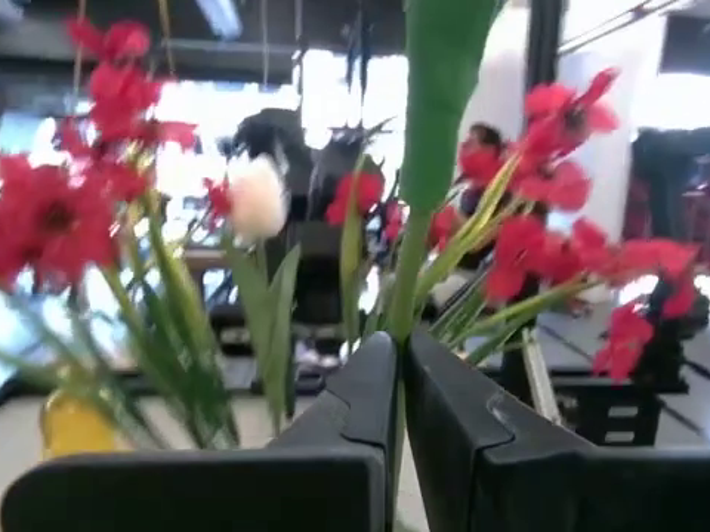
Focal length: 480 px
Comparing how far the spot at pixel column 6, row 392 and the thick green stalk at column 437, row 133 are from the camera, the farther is the spot at pixel column 6, row 392.
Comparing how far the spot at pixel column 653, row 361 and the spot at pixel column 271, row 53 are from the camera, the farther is the spot at pixel column 271, row 53.
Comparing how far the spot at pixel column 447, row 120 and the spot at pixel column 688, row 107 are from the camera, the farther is the spot at pixel column 688, row 107.
